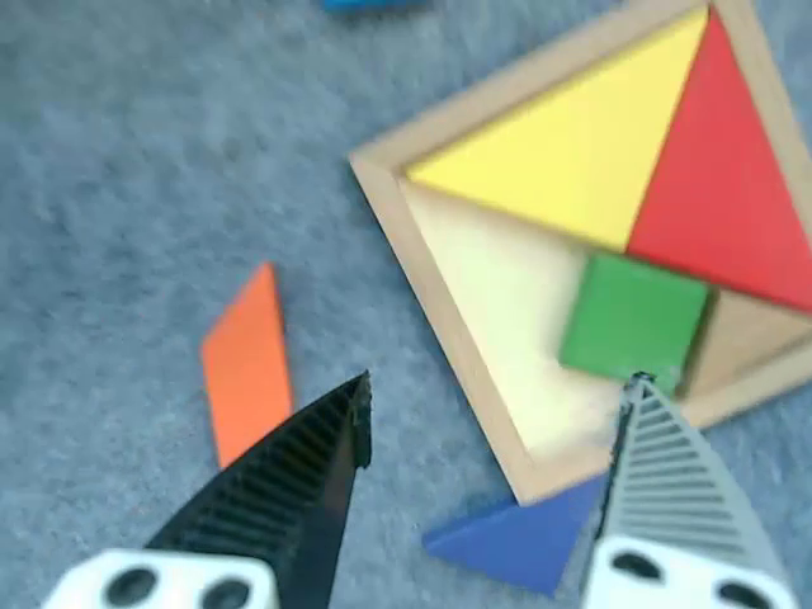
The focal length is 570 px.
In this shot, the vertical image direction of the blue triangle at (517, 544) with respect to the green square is down.
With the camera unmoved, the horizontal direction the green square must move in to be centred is left.
